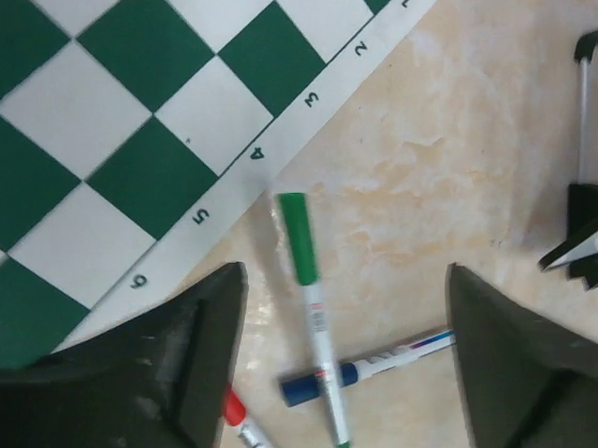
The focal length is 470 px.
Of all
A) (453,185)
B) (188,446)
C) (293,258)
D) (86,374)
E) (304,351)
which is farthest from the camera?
(453,185)

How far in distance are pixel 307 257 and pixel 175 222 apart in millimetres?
59

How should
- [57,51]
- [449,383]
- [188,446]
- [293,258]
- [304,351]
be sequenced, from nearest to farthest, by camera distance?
[188,446], [57,51], [293,258], [304,351], [449,383]

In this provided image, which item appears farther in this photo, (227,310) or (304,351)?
(304,351)

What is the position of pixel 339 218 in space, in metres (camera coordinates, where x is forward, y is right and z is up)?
(0.234, 0.021, 0.003)

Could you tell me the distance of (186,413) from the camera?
0.097 metres

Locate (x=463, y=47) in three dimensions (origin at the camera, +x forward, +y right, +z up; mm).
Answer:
(250, 92, 99)

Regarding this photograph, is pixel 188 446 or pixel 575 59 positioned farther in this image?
pixel 575 59

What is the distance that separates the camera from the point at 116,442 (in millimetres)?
72

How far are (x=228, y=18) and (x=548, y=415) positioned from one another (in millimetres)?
186

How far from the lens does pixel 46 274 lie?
184 millimetres

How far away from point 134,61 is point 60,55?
0.082 feet

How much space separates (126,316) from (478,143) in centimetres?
20.7

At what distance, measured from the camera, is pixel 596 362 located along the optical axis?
6.5 centimetres

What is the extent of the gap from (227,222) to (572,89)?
247 millimetres

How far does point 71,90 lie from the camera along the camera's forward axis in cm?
17.8

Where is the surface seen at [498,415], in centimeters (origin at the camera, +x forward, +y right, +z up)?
(8.5, 3.8, -3.7)

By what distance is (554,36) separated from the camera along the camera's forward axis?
0.911ft

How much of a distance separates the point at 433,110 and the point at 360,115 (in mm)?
47

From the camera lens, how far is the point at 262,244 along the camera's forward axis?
219 mm

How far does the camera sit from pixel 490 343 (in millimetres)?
90

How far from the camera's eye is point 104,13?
0.178 m
